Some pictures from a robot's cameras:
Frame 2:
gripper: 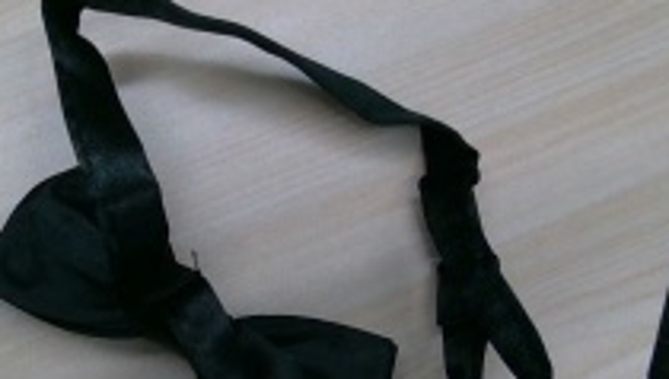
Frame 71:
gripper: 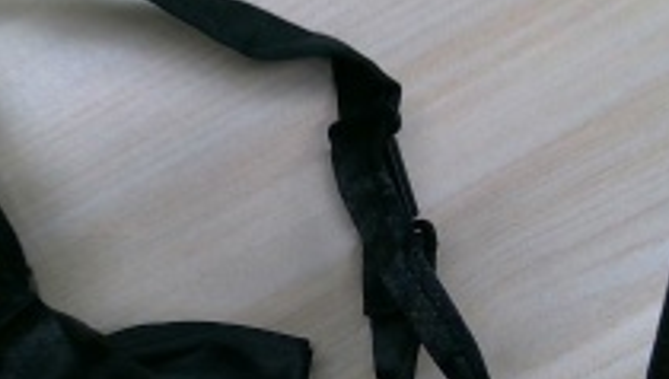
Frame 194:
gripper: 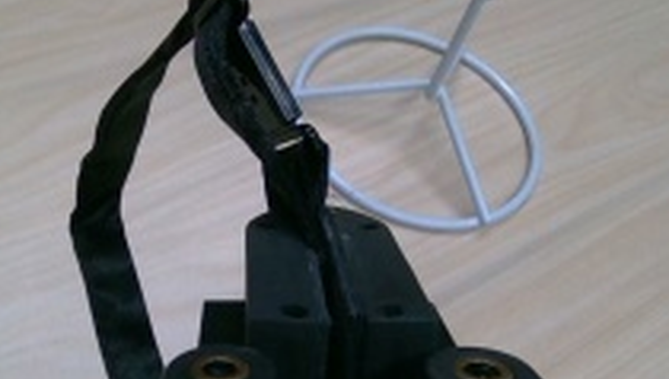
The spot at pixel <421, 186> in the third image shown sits 0.36 metres from the camera.
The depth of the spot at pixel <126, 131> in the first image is 0.15 metres.
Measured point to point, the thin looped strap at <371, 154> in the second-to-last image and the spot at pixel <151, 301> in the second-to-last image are 0.05 metres apart.
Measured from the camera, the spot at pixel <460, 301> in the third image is 0.32 metres away.
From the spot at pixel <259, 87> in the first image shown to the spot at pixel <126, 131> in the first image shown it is 0.05 metres.
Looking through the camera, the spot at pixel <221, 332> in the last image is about 0.10 metres away.
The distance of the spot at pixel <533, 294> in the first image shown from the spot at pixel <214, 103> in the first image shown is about 0.10 metres.
